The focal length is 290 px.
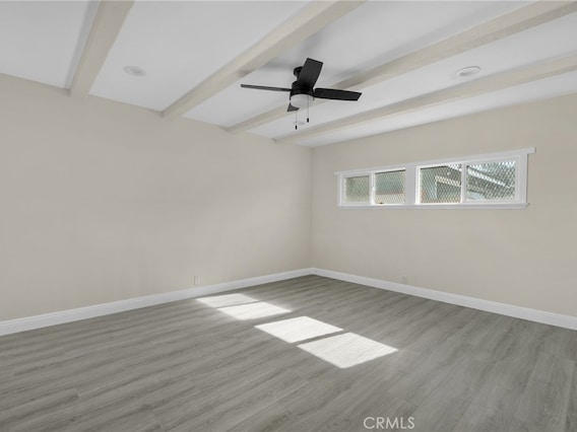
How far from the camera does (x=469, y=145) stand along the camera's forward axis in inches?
162

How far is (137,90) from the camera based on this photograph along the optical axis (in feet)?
11.2

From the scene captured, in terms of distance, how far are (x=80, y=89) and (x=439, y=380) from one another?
14.6 feet

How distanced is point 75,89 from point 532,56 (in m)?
4.50

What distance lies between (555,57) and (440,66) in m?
0.93

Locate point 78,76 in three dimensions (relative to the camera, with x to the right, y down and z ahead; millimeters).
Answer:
(-2072, -1378, 2842)

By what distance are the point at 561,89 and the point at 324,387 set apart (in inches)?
158

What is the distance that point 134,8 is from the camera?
203 cm

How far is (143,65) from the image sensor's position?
9.24ft

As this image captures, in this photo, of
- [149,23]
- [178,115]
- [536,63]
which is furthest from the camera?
[178,115]

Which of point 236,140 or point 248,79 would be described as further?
point 236,140

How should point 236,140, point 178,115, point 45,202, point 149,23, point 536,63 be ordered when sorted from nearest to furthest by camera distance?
1. point 149,23
2. point 536,63
3. point 45,202
4. point 178,115
5. point 236,140

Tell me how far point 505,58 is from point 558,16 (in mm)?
712

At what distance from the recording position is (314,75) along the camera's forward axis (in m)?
2.58

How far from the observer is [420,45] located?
2.43 metres

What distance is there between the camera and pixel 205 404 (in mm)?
1977

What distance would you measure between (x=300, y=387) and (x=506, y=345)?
7.28 ft

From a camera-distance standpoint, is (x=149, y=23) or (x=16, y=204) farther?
(x=16, y=204)

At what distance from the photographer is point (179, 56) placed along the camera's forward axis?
2.64 m

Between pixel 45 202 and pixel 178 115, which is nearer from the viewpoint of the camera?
pixel 45 202

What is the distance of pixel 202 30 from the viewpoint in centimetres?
227

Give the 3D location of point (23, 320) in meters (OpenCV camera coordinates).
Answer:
(-2.86, 1.14, 3.11)

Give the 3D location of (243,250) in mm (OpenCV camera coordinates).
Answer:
(-801, 622, 5129)
